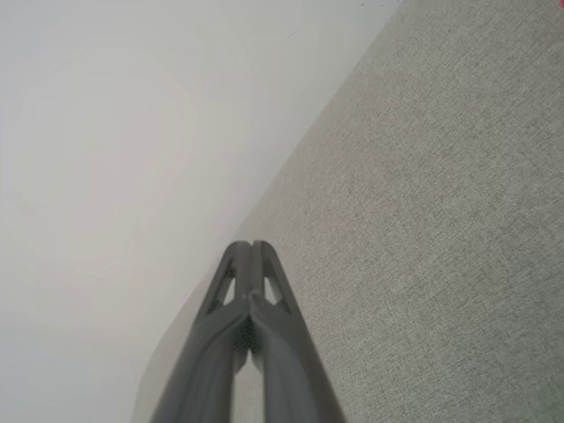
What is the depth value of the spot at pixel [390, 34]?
roughly 33.5 centimetres
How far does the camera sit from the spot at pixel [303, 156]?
roughly 39.8 centimetres
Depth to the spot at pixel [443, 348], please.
roughly 18.6 centimetres
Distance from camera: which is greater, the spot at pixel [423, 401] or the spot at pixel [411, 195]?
the spot at pixel [411, 195]
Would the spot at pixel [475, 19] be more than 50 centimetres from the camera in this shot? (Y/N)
N
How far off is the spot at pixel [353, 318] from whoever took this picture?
roughly 24.0 centimetres
